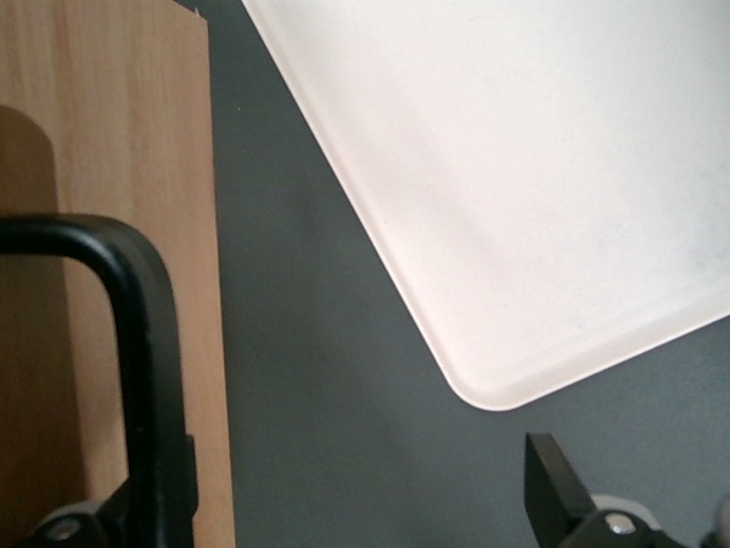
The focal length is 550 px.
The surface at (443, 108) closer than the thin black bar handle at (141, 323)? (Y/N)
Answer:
N
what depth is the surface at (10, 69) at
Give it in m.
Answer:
0.125
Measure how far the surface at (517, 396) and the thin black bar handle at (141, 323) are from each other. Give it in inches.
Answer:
12.2
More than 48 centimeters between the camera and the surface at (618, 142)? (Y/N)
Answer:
N
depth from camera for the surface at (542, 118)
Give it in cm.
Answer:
33.0
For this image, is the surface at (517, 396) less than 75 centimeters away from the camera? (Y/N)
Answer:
Y
